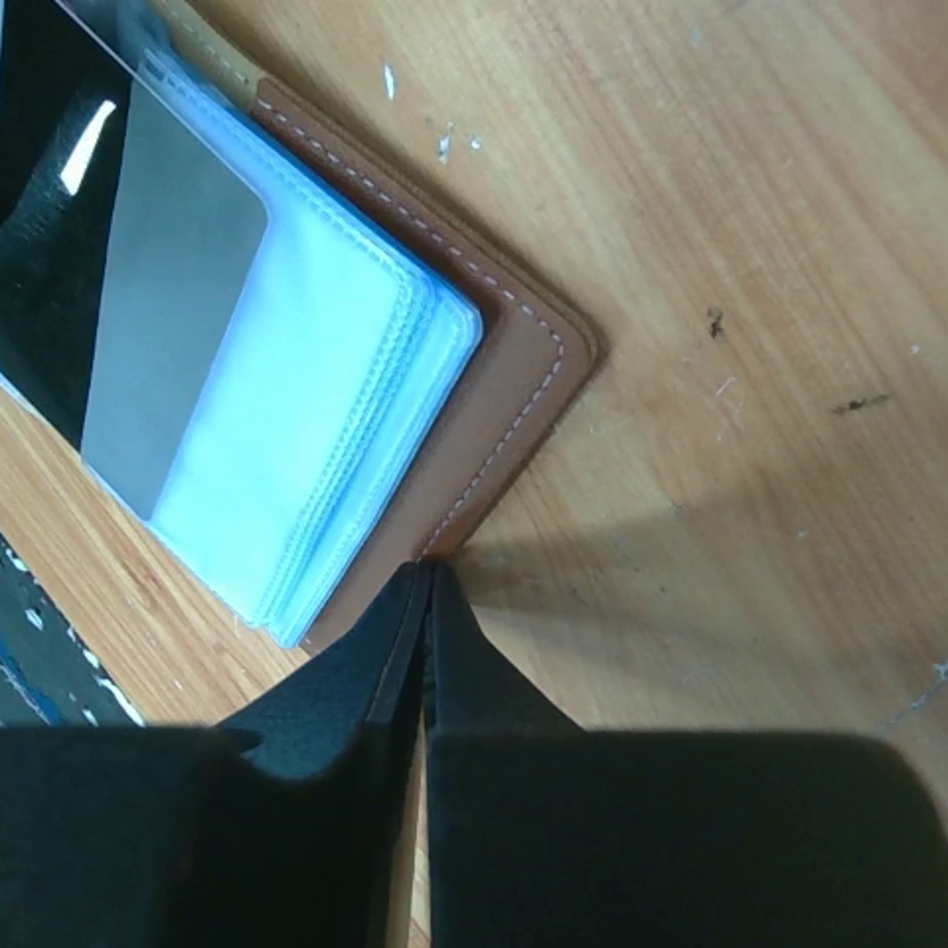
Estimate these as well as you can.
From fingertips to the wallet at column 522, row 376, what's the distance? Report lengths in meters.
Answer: 0.050 meters.
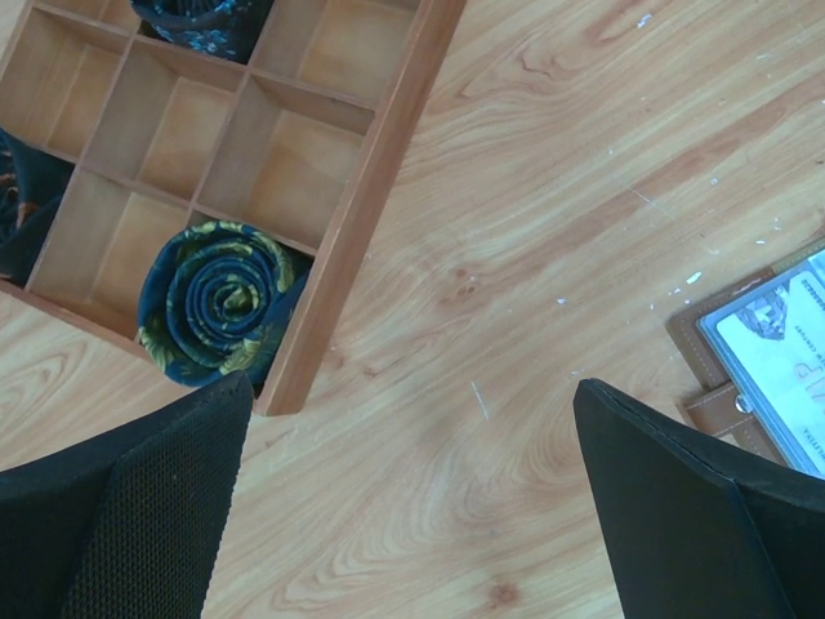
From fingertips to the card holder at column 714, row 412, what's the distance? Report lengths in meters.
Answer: 0.198 meters.
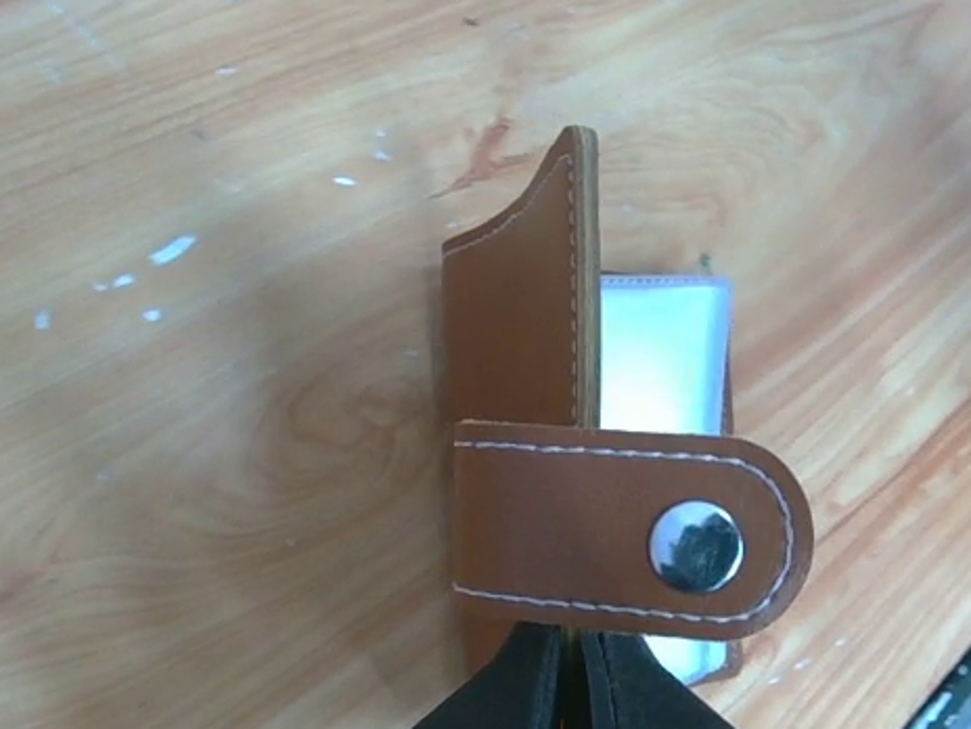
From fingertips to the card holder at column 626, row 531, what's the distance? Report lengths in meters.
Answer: 0.053 meters.
